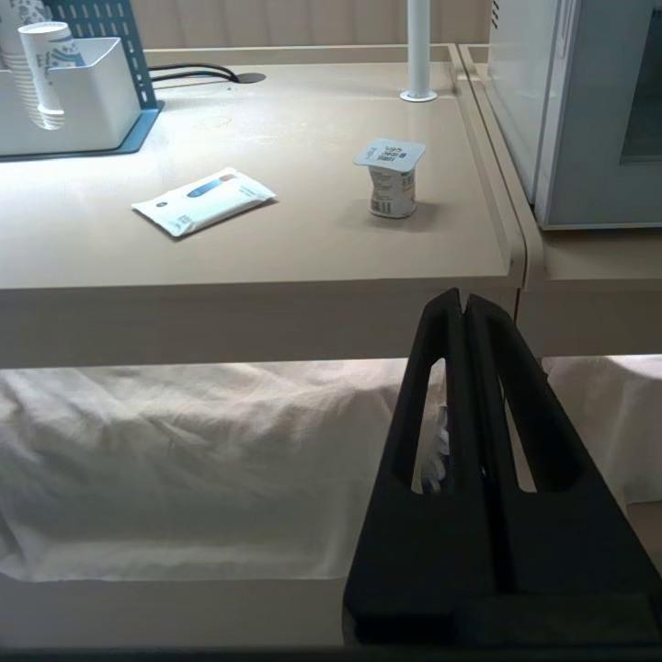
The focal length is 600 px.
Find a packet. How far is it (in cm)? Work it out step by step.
Location: (221, 196)
Endpoints: (154, 222), (257, 181)
Apparent size = sqrt((257 - 154)^2 + (222 - 181)^2) = 111 px
Real size ≈ 12.0 cm
Depth = focal length * real size / apparent size = 600 * 12.0 / 111 = 64.9 cm
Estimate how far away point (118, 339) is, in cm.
57.1
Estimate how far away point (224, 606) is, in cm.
93.3
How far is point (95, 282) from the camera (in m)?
0.536
